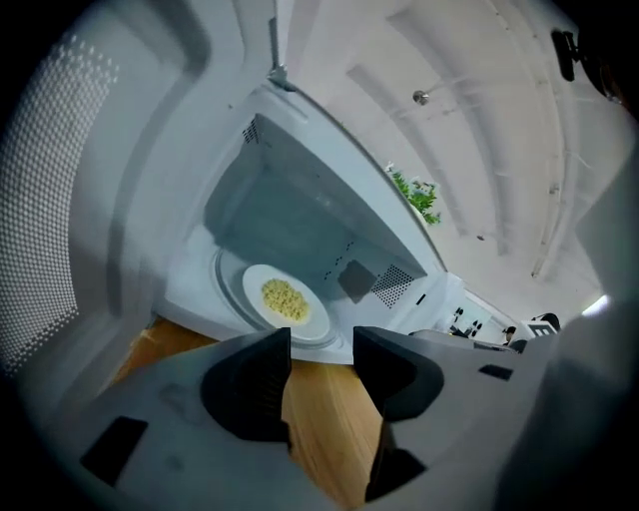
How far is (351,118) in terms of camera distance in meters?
2.557

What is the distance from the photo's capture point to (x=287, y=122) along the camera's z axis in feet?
0.282

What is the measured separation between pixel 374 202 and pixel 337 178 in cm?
4.1

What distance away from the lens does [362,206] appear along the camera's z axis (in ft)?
0.452

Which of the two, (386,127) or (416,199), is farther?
(386,127)

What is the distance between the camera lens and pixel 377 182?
124mm

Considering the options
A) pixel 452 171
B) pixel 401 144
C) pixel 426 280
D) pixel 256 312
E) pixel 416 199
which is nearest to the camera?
pixel 256 312

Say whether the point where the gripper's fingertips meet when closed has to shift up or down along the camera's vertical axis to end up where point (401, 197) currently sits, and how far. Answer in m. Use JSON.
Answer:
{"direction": "up", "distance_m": 0.112}

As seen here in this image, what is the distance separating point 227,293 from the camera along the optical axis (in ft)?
0.511

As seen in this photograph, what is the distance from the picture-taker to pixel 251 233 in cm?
34.3

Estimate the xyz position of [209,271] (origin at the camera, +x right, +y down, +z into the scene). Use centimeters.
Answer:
(-14.4, 2.1, 16.7)

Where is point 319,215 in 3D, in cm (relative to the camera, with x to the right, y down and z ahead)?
(-0.7, -10.3, 37.8)

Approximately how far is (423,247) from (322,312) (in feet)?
0.627

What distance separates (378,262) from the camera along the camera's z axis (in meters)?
0.300

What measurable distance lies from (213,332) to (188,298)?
4.4 centimetres

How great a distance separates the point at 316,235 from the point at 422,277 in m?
0.271

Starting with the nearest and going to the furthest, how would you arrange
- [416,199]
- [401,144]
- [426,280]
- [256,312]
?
[256,312], [426,280], [416,199], [401,144]

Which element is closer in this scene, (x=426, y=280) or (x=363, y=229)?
(x=426, y=280)

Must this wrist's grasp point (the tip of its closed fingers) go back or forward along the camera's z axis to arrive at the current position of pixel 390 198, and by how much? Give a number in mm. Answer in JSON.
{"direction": "forward", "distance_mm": 24}

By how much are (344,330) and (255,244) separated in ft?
0.923

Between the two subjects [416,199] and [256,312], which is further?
[416,199]

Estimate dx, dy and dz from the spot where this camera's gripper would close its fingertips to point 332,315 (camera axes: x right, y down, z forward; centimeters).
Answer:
(1.5, 7.2, 19.0)

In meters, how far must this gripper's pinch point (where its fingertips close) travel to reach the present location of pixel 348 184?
0.114

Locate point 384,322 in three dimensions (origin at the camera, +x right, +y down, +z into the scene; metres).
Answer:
(0.106, 0.114, 0.230)

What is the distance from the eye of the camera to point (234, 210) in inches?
11.49

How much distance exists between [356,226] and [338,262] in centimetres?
11.4

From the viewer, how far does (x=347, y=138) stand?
10.1cm
